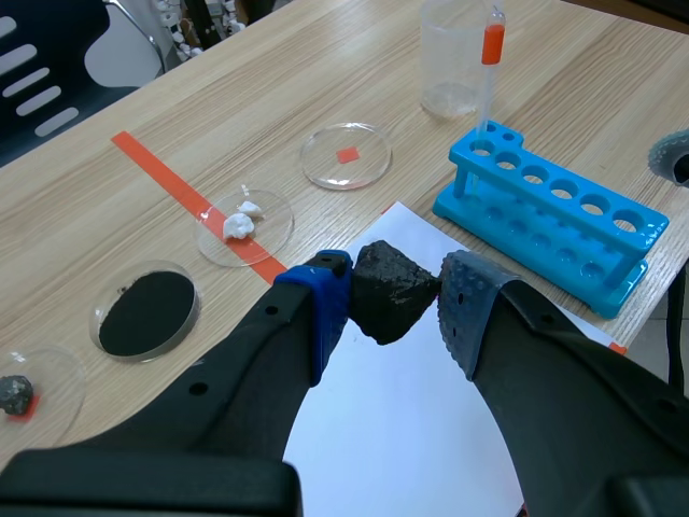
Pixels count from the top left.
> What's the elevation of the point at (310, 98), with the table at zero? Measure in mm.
0 millimetres.
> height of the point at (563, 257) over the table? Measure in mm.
15 millimetres.
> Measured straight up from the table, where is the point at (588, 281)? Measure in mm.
17 millimetres.
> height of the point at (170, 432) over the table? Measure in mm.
227 millimetres.
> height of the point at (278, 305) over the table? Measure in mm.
202 millimetres.
